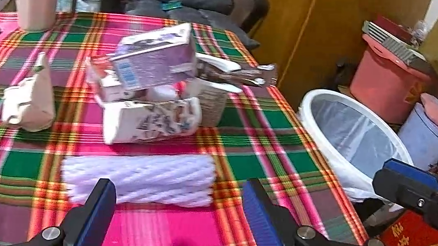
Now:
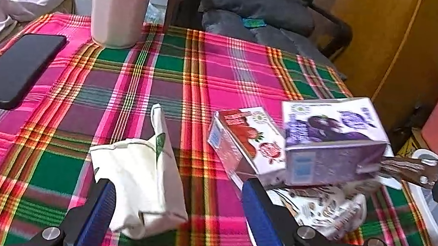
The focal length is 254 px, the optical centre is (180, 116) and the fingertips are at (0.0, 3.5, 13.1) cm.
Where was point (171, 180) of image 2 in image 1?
[41, 88]
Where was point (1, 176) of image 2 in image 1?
out of view
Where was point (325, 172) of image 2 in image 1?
[146, 76]
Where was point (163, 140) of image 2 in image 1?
[40, 69]
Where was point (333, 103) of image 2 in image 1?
[156, 31]
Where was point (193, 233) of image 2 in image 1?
[63, 133]
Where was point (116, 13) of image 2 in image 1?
[33, 6]
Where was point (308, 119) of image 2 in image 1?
[134, 43]
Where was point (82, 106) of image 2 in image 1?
[5, 69]
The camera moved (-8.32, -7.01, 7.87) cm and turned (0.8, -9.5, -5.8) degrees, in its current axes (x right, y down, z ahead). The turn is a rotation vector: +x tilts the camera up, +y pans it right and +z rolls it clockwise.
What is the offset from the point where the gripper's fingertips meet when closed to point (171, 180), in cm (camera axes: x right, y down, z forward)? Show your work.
In image 1: (41, 88)
Lens distortion: too large to triangulate
Estimated depth ≈ 14.6 cm
Right of the camera = (x - centre x) * depth / focal length = (171 - 180) * 14.6 / 254 = -0.5 cm
Down from the camera = (y - centre y) * depth / focal length = (180 - 116) * 14.6 / 254 = 3.7 cm
Offset = (right, down, depth) - fingertips = (-0.5, 3.7, 14.6) - (0.0, 3.5, 13.1) = (-0.5, 0.2, 1.5) cm
Between the fingers? maybe
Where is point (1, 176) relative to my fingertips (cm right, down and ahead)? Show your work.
In image 1: out of view, so can't triangulate
Estimated depth ≈ 15.5 cm
Right of the camera ≈ -13.7 cm
Down from the camera ≈ 4.6 cm
Offset = (right, down, depth) - fingertips = (-13.7, 4.6, 15.5) - (0.0, 3.5, 13.1) = (-13.7, 1.1, 2.4) cm
Between the fingers? no
